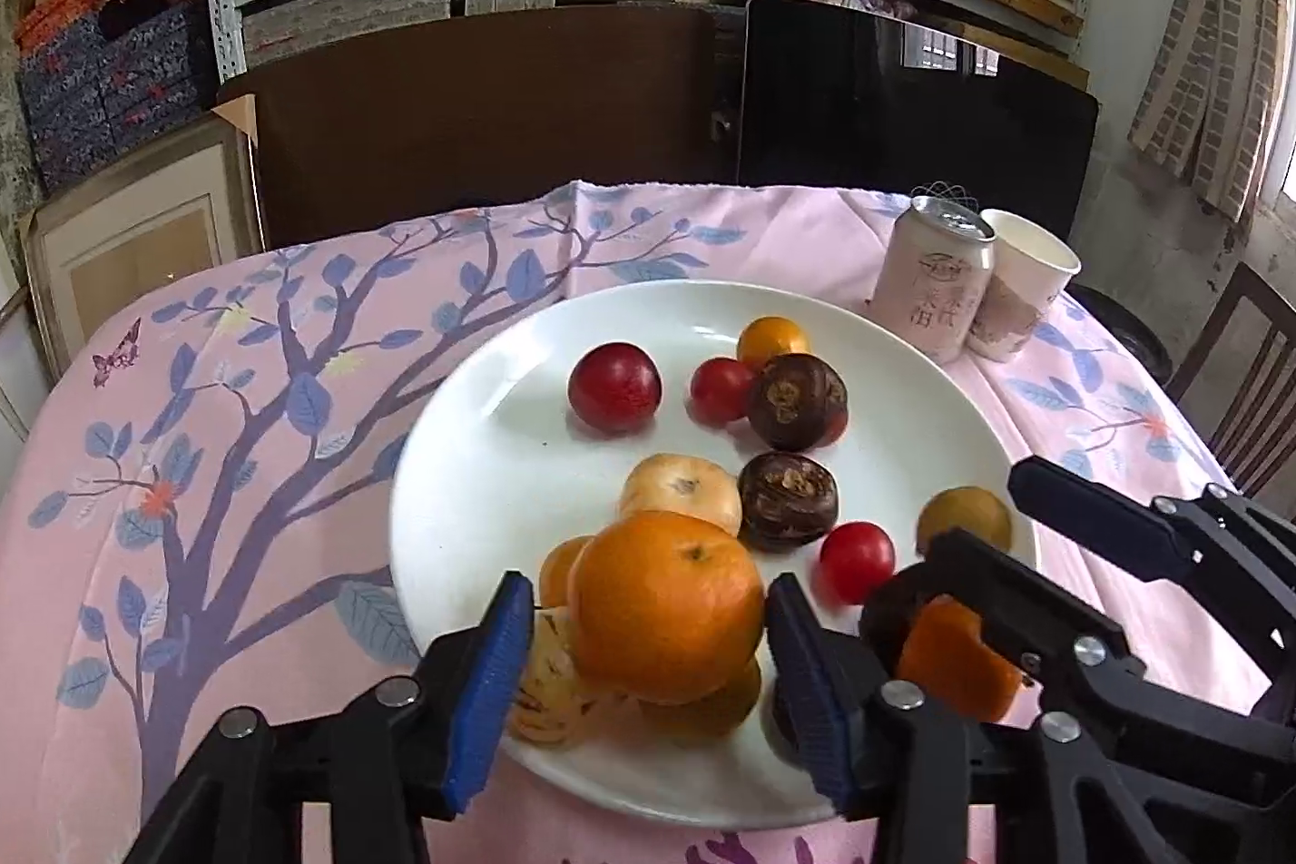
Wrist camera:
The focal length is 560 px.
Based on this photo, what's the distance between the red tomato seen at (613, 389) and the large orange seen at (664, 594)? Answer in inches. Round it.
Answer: 5 inches.
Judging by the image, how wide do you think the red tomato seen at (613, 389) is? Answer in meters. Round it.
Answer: 0.04 meters.
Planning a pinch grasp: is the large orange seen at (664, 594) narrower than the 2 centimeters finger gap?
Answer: No.
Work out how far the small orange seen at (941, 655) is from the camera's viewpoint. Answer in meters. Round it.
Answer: 0.12 meters.
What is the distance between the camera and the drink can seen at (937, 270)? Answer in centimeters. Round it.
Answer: 26 centimeters.
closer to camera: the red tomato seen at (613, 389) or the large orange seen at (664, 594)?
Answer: The large orange.
